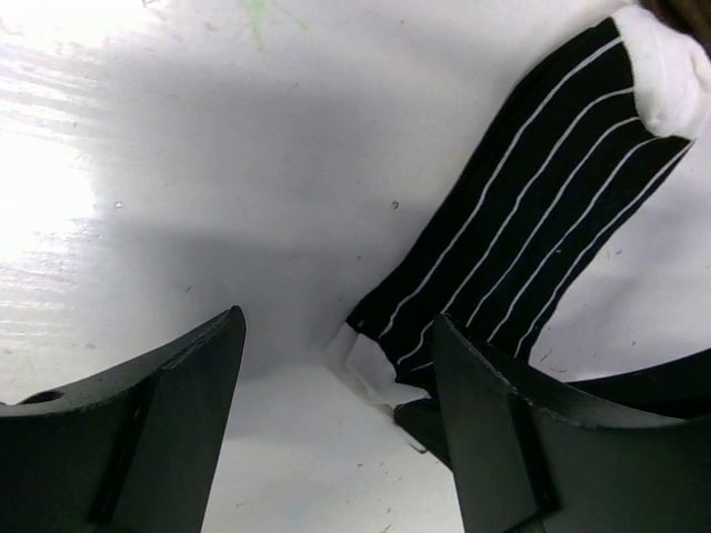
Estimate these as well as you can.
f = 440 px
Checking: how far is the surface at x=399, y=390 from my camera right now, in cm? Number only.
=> 17.4
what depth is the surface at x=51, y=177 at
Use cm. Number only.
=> 11.6
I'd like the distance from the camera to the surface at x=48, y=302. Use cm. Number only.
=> 12.9
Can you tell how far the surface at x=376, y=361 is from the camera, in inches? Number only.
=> 6.8
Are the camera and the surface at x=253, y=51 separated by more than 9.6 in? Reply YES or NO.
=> NO
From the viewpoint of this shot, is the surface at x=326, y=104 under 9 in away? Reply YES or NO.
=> YES
